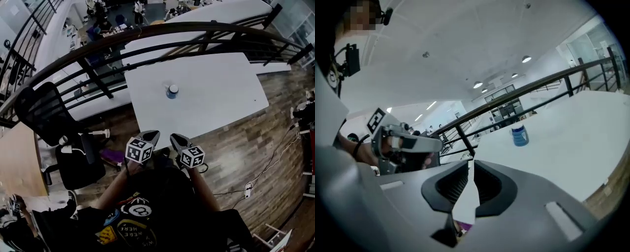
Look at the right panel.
> At what distance from the camera does the cup at pixel (519, 136) appear? I need it in meters.
0.298 m.
> Which is at less depth: the surface at (514, 97) or the surface at (490, 170)?
The surface at (490, 170).
> Can you tell how far the surface at (495, 158) is from the camera? I need it in meters.
0.328 m.
> depth of the surface at (491, 107)
I need it in meters.
0.703 m.
> Is the separation between the surface at (516, 148) and the camera under 0.5 m? Reply YES or NO.
YES.
> The surface at (434, 144) — depth? I need it in meters.
0.142 m.
> What's the depth to the surface at (442, 144)? I need it in meters.
0.154 m.
> Estimate, in the real 3D scene, the distance from the cup at pixel (519, 136) to the surface at (516, 148). I need it in meters.
0.067 m.
